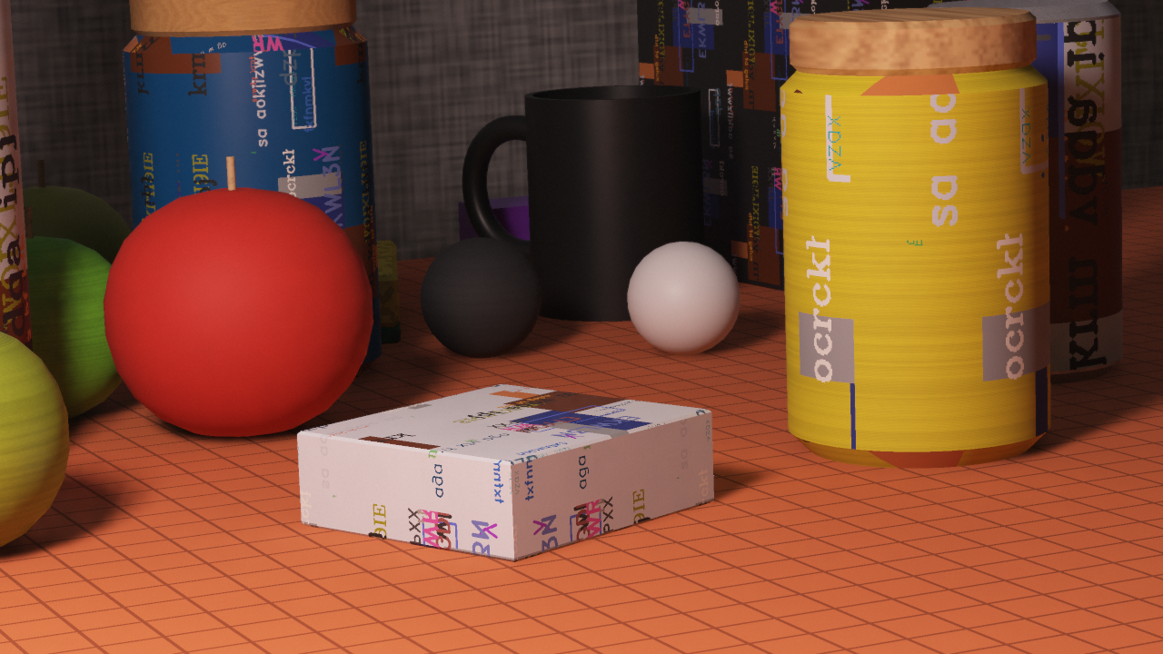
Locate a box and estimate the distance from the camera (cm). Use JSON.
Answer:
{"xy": [506, 470], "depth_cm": 72.4}

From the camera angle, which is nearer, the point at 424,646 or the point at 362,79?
the point at 424,646

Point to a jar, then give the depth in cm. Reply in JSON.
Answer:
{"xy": [916, 236], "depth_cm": 80.5}

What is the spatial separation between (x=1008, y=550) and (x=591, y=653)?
0.433 feet

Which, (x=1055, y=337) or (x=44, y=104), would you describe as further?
(x=44, y=104)

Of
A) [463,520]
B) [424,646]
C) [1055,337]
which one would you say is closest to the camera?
[424,646]

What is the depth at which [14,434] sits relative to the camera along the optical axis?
0.730 meters

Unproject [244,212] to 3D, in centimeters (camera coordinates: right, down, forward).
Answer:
(-10.2, -3.5, 87.6)

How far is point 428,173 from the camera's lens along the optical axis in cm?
162.4

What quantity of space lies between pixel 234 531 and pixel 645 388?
22.2 cm

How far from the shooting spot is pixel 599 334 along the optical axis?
3.515 feet

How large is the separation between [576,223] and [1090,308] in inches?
9.17

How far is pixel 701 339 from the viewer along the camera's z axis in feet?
3.304

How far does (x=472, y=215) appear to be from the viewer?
1158 millimetres

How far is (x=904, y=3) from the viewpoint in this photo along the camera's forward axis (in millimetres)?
1111

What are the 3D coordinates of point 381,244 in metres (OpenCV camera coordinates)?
(-0.079, -0.033, 1.149)

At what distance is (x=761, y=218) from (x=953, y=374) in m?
0.363

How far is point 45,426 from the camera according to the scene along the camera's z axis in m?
0.739

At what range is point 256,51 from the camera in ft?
3.125
